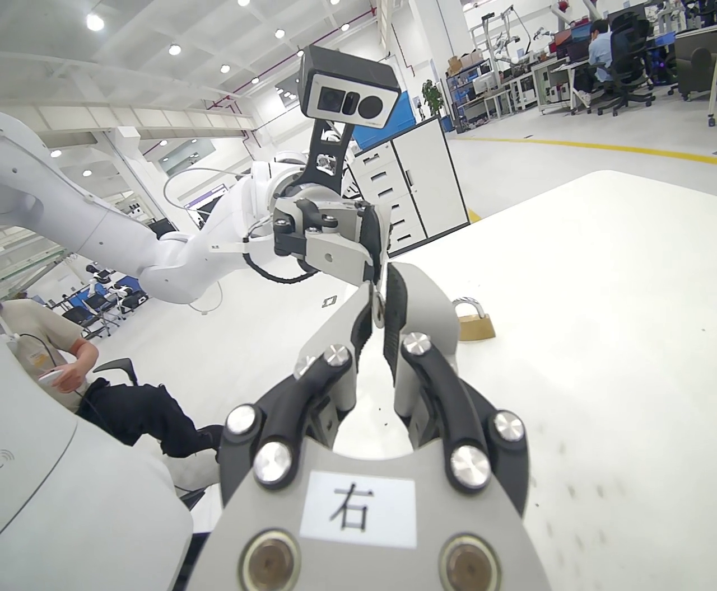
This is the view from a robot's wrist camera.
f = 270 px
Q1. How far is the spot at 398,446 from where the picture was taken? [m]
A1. 0.262 meters

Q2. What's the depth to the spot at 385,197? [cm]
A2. 178.0 centimeters

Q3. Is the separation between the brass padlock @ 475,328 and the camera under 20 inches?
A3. Yes

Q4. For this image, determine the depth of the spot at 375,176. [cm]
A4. 171.5 centimeters

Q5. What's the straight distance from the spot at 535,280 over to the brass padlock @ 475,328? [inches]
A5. 4.8 inches

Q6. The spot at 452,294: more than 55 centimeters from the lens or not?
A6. No

